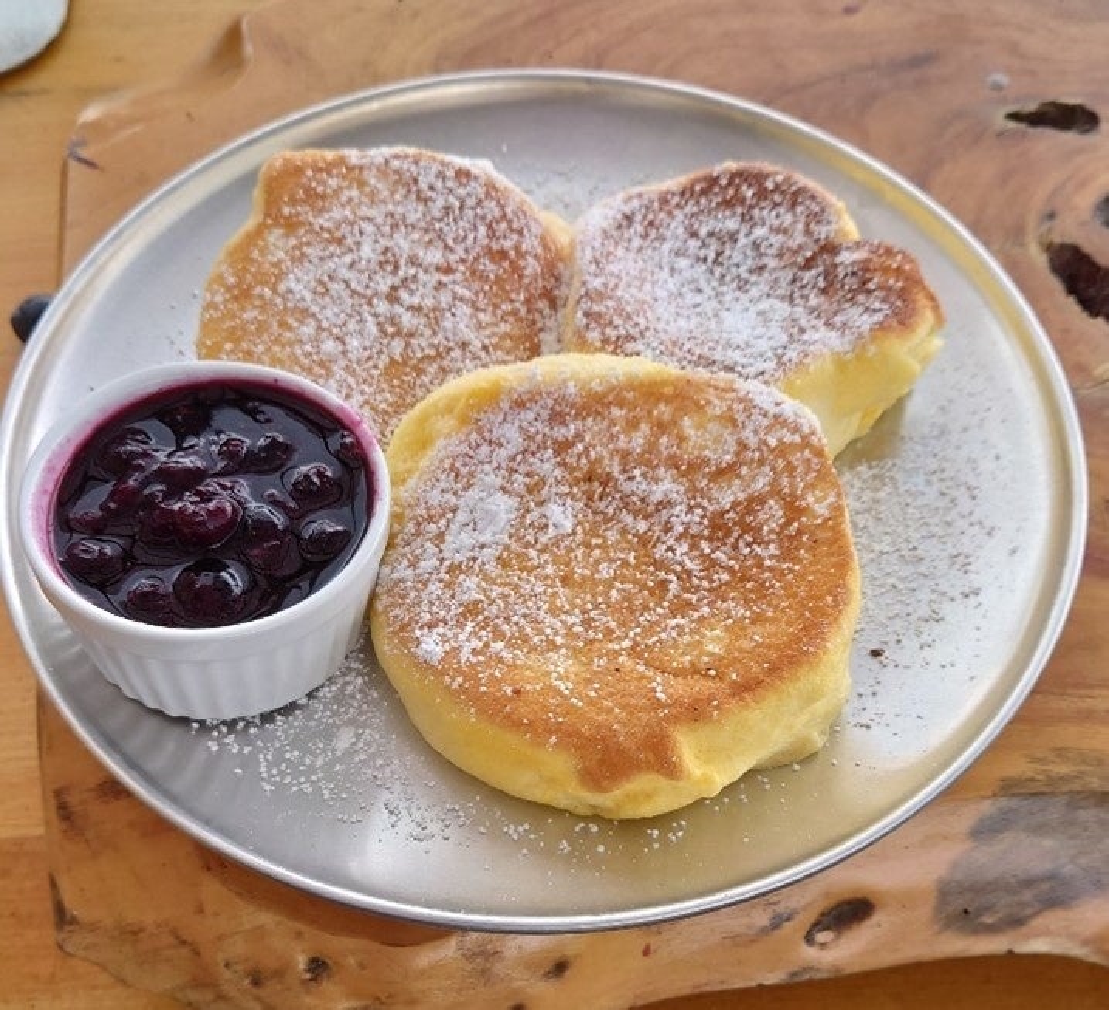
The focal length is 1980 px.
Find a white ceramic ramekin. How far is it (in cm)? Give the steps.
Pixel: (223, 650)
Edges: (65, 418), (310, 690)
Apparent span = √((310 - 65)² + (690 - 418)²) = 366 px
Physical span ≈ 8.5 cm
Depth = focal length × physical span / apparent span = 1980 × 8.5 / 366 = 46.0 cm
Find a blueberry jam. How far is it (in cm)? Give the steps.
Pixel: (211, 506)
Edges: (56, 537), (368, 472)
Apparent span = √((368 - 56)² + (537 - 472)²) = 319 px
Physical span ≈ 7.4 cm
Depth = focal length × physical span / apparent span = 1980 × 7.4 / 319 = 45.9 cm
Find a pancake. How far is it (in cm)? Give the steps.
Pixel: (616, 582)
Edges: (393, 522), (848, 642)
Apparent span = √((848 - 393)² + (642 - 522)²) = 471 px
Physical span ≈ 11.3 cm
Depth = focal length × physical span / apparent span = 1980 × 11.3 / 471 = 47.5 cm
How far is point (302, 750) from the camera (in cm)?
47.7
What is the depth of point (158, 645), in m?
0.443
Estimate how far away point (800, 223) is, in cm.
54.0
